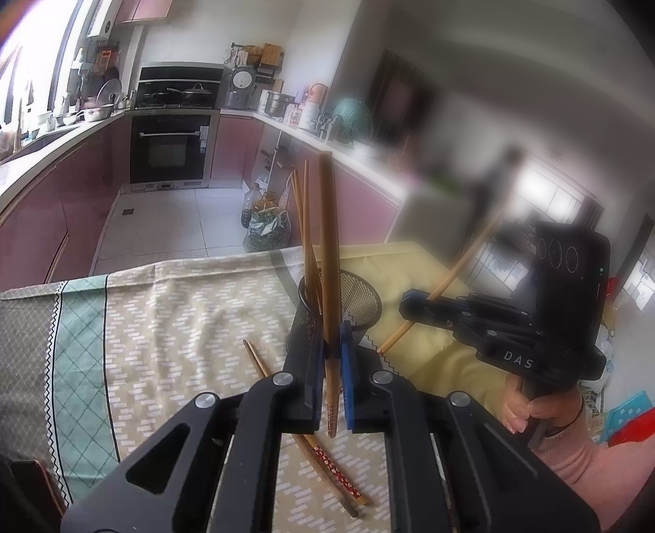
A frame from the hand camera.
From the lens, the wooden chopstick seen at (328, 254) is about 0.10 m away.
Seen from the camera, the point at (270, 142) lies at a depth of 1.79 m.
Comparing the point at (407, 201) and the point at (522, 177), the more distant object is the point at (522, 177).
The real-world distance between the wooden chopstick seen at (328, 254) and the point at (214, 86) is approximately 2.77 m.
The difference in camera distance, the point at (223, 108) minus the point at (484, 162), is -3.26 m.
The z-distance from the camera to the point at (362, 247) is 0.55 m.
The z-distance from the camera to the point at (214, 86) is 1.87 m.
